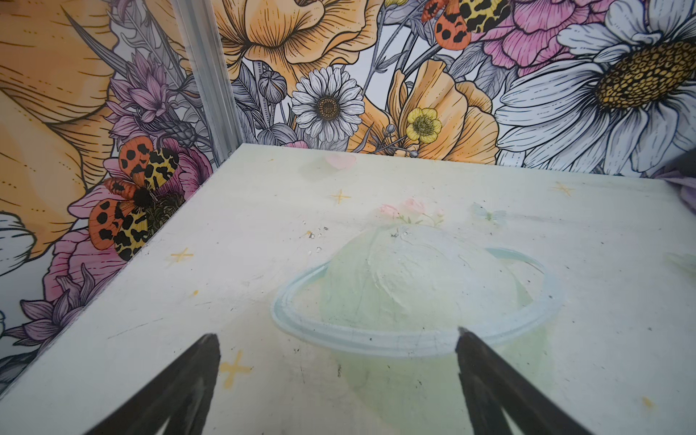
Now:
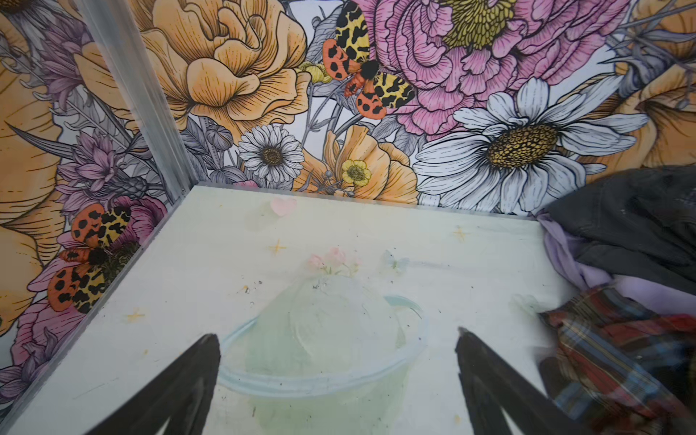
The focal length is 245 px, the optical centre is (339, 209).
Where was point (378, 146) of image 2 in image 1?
[455, 87]
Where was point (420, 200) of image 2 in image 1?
[499, 159]
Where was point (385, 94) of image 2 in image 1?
[472, 13]
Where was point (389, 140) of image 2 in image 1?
[470, 79]
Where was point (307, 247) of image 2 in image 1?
[375, 197]
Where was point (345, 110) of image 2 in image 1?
[420, 40]
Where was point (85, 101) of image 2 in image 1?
[143, 19]
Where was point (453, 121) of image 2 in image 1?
[556, 46]
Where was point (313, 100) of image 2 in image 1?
[383, 30]
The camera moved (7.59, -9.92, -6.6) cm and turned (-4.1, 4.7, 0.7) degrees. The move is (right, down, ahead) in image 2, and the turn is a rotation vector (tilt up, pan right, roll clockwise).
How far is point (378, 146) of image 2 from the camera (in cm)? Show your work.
In image 1: (455, 87)
Lens distortion: small, but non-square pixels can throw off triangulation
Depth ≈ 44.7 cm
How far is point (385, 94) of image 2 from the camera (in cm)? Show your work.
In image 1: (472, 13)
Lens distortion: small, but non-square pixels can throw off triangulation
Depth ≈ 38.9 cm
